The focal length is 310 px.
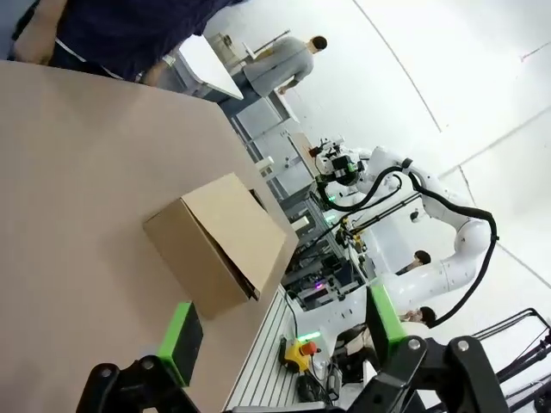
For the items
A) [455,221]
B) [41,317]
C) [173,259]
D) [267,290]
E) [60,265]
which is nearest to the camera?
[41,317]

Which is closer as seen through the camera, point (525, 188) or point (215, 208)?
point (215, 208)

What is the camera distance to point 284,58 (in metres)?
2.826

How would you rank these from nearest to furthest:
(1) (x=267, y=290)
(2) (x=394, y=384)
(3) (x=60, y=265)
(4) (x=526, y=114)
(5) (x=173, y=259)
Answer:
(2) (x=394, y=384) < (3) (x=60, y=265) < (5) (x=173, y=259) < (1) (x=267, y=290) < (4) (x=526, y=114)

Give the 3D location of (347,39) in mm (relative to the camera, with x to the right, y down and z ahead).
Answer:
(973, -2365, 3769)

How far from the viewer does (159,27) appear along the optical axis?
51.0 centimetres

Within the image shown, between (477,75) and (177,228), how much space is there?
447.7 centimetres

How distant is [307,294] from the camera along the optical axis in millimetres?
2826

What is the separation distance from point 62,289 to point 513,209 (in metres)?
4.836

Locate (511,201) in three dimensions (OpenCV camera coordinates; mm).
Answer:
(3307, -131, 3510)

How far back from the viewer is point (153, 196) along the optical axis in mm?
503

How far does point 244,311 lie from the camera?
1.904 ft

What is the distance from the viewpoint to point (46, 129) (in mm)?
334

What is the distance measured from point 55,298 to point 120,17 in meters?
0.490

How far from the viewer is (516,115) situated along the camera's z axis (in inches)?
127.74

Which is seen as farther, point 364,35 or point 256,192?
point 364,35

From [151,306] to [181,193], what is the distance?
0.865 ft

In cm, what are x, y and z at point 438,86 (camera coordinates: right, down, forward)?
(216.7, -166.7, 355.6)

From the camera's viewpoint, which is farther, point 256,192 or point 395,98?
point 395,98

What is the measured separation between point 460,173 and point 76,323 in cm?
440.4

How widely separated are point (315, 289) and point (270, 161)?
1592mm

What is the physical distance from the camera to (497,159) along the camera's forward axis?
3.481 meters

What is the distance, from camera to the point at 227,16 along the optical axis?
13.565ft
